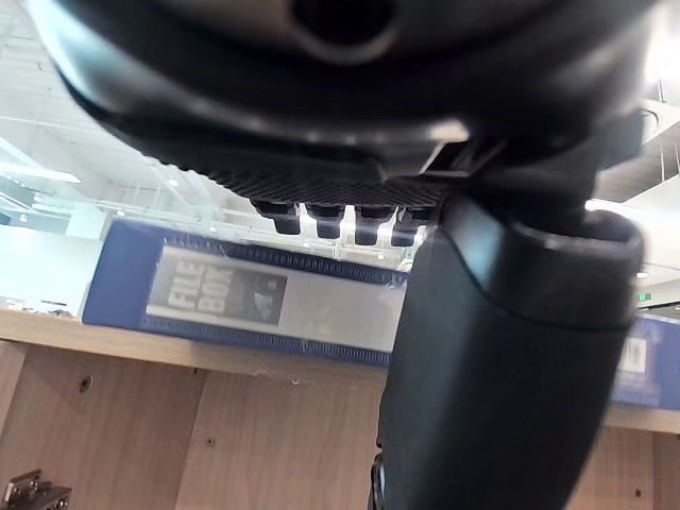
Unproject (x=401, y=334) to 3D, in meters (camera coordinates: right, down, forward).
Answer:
(0.012, 0.015, 0.075)

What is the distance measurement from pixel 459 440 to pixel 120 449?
0.309 metres

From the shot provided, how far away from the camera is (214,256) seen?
16.2 cm

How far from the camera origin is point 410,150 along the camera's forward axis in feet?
0.162

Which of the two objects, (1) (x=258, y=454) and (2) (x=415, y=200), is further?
(1) (x=258, y=454)

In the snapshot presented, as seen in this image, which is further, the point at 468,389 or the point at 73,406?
the point at 73,406

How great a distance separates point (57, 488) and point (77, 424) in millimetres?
38

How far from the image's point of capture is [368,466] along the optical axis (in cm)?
38.4

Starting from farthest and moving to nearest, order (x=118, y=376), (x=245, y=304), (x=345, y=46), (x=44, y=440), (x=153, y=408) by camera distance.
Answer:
(x=153, y=408) > (x=118, y=376) > (x=44, y=440) > (x=245, y=304) > (x=345, y=46)

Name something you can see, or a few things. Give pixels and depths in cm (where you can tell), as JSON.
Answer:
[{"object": "blue rectangular file folder", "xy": [126, 277]}, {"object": "light wooden worktop", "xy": [160, 344], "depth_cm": 16.3}]

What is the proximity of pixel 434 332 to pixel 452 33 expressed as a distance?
0.044 m

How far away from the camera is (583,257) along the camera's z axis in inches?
1.65

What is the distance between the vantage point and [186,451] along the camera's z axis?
1.123ft

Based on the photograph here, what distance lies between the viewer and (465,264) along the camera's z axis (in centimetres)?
5.0

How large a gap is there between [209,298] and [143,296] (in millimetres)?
34

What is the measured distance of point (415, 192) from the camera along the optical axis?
6.6cm

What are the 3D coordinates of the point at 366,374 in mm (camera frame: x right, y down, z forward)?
(7, 53, 163)

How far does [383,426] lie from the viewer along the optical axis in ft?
0.259
